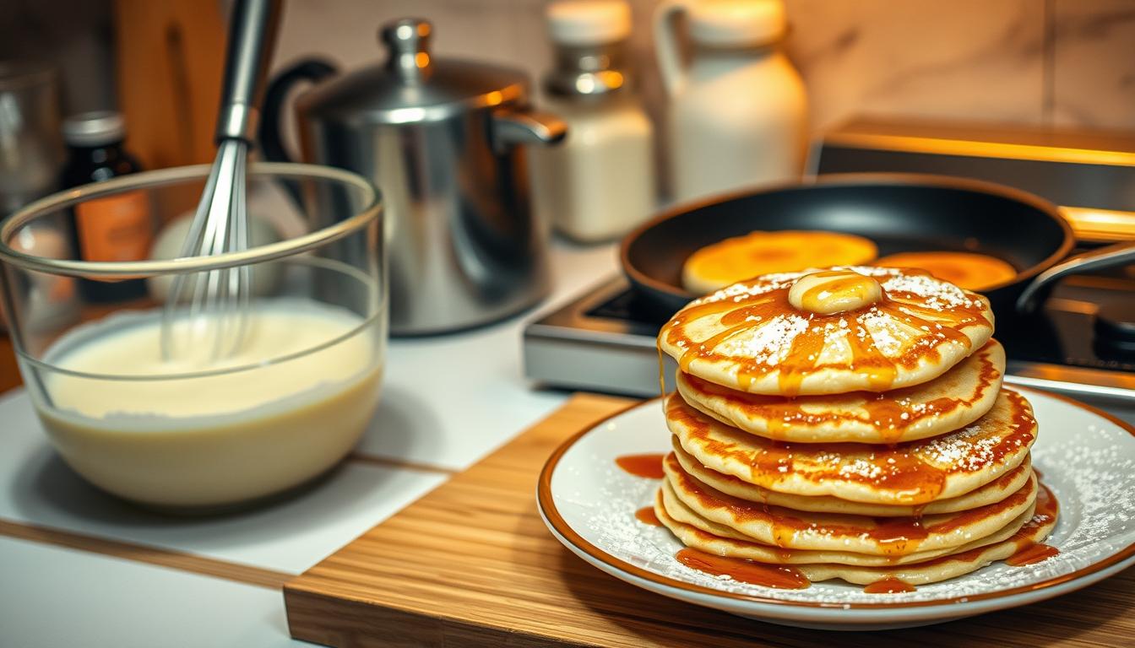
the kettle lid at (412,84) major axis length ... 124 millimeters
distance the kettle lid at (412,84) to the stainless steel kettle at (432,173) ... 49 millimeters
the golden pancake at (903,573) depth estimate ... 661 millimeters
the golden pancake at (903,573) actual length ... 137 millimeters
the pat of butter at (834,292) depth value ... 683 millimeters
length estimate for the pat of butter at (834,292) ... 37 millimeters
